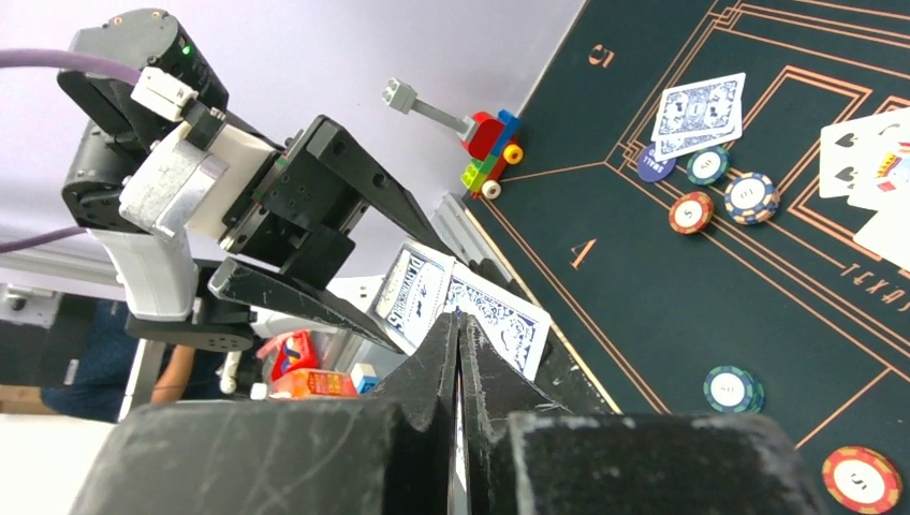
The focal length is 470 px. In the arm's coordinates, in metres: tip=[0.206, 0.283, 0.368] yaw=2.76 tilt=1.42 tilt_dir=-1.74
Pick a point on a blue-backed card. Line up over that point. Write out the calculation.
Blue-backed card: pixel (513, 319)
Where the gripper would land: (843, 440)
Gap right in the image ≈ -0.027 m
Gap up in the image ≈ 0.030 m
Image right, in the arm's axes = (cos(yaw), sin(yaw)) = (cos(2.76), sin(2.76)) = (-0.928, 0.372)
Image up, in the arm's axes = (-sin(yaw), cos(yaw)) = (-0.372, -0.928)
Move = gap right × image right + gap up × image up = -0.027 × (-0.928, 0.372) + 0.030 × (-0.372, -0.928) = (0.014, -0.038) m
Target = tip + move = (0.206, 0.283) + (0.014, -0.038) = (0.220, 0.245) m
Length of the move = √(0.014² + (-0.038)²) = 0.040 m
Lined up to begin with (within 0.02 m)? 0.040 ≥ 0.02, so no
